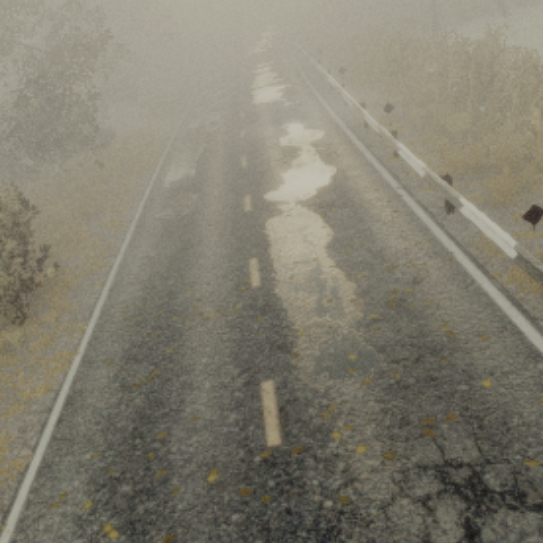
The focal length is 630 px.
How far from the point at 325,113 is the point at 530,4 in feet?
69.2

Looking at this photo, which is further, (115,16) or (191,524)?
(115,16)

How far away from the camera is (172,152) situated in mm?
28589

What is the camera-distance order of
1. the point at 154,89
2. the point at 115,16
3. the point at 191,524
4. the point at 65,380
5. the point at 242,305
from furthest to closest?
the point at 154,89 > the point at 115,16 > the point at 242,305 > the point at 65,380 > the point at 191,524

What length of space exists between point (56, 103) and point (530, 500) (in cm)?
2218

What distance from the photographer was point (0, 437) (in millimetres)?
9936

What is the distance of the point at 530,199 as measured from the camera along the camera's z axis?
1419 centimetres

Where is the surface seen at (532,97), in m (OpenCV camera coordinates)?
(6.62, -4.43, 18.81)

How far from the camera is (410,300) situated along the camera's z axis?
10840 mm

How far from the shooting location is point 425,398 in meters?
8.29

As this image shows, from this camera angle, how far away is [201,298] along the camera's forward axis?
12739mm

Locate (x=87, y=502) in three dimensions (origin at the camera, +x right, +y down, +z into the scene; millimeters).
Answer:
(-2375, 2996, 7585)

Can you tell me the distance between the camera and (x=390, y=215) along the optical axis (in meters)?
14.7

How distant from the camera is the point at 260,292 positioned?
40.4 feet

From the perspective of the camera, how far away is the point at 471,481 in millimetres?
6836

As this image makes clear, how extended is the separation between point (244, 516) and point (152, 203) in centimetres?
1562

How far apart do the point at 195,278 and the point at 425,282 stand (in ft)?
16.1

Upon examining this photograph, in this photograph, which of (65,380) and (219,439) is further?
(65,380)

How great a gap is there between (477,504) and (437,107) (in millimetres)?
16915

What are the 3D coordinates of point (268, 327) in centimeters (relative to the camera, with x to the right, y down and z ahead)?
(-11, 100, 1089)

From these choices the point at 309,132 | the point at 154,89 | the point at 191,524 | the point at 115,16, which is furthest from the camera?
the point at 154,89

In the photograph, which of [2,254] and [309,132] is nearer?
[2,254]

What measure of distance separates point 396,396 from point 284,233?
23.7 feet
